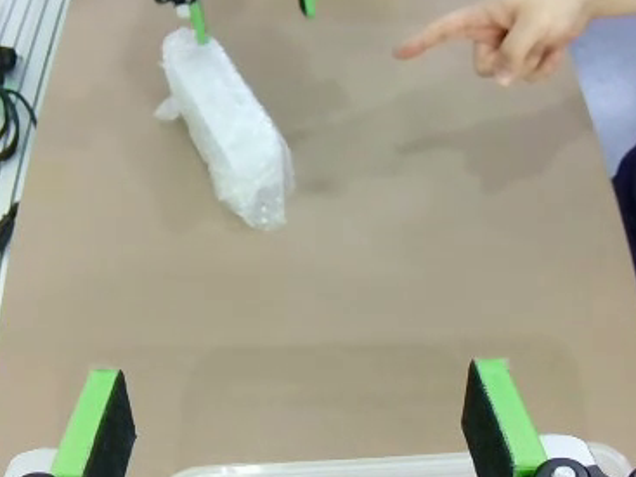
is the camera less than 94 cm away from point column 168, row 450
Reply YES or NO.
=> YES
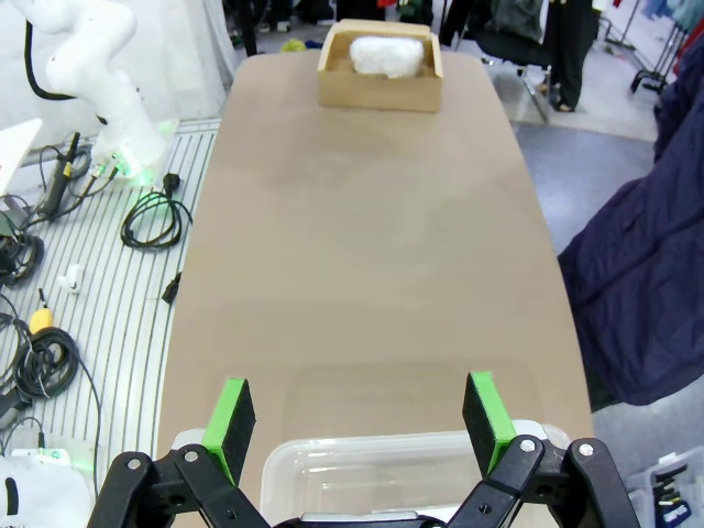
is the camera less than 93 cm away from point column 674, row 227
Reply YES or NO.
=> YES
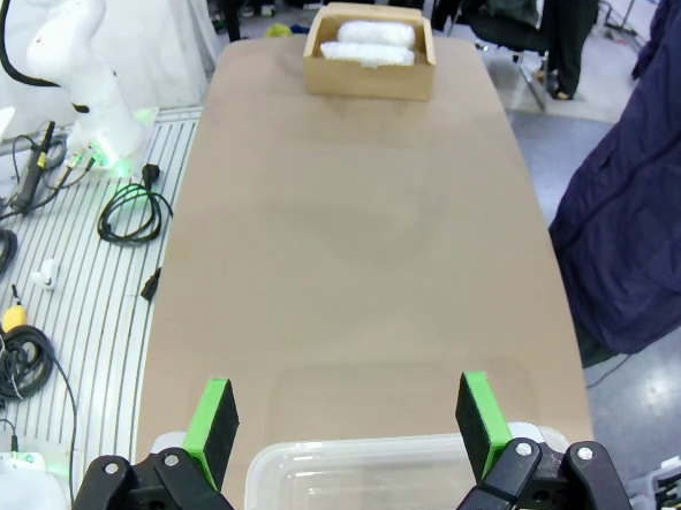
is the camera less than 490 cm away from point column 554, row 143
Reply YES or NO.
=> YES
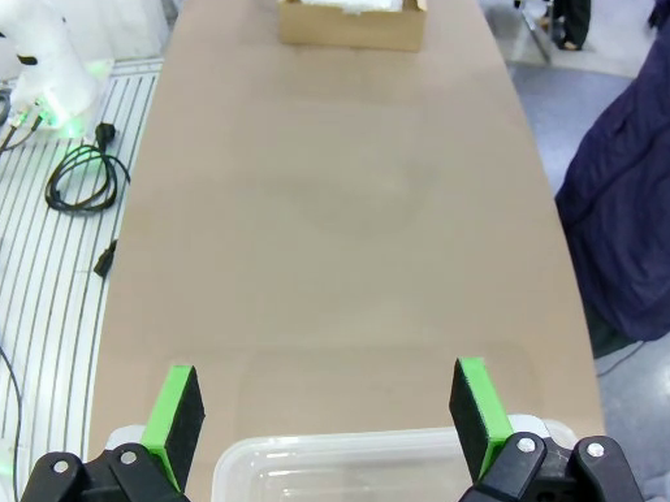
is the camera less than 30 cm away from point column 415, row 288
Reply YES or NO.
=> NO
